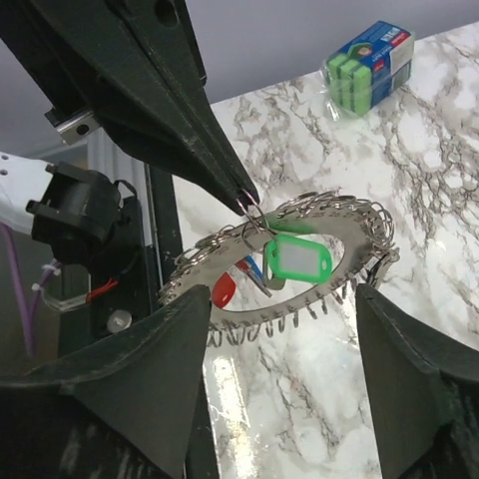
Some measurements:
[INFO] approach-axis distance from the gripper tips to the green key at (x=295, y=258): 3.7 cm
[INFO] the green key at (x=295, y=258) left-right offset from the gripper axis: right by 0.6 cm
